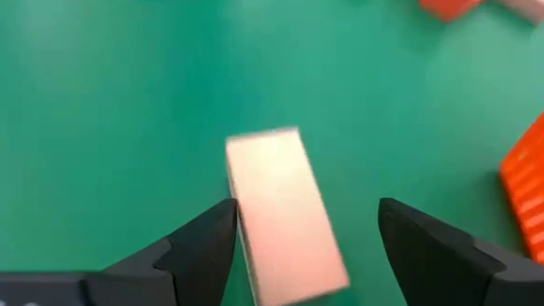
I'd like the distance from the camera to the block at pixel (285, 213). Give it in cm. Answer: 9.7 centimeters
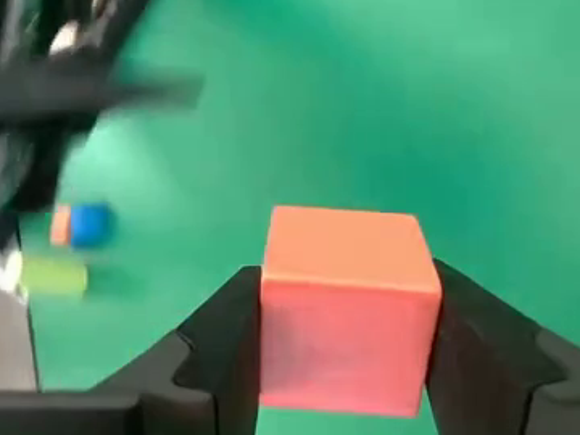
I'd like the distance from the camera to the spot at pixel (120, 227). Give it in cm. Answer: 41.7 centimeters
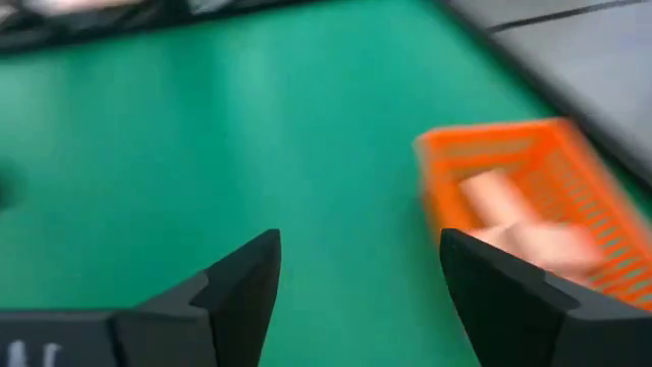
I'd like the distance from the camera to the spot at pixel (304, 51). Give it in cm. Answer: 40.9 centimeters
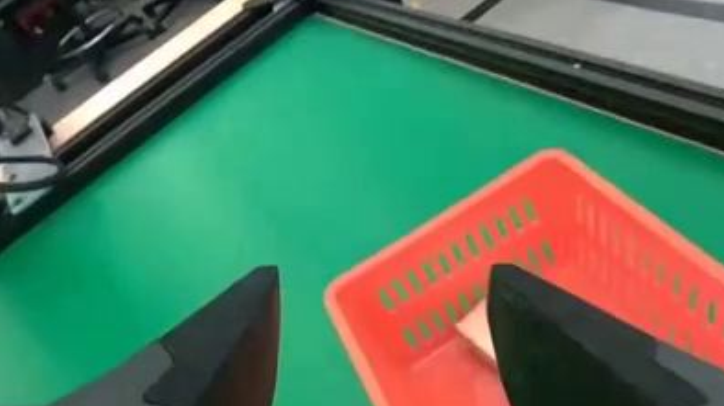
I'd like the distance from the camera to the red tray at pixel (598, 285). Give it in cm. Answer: 24.6 centimeters
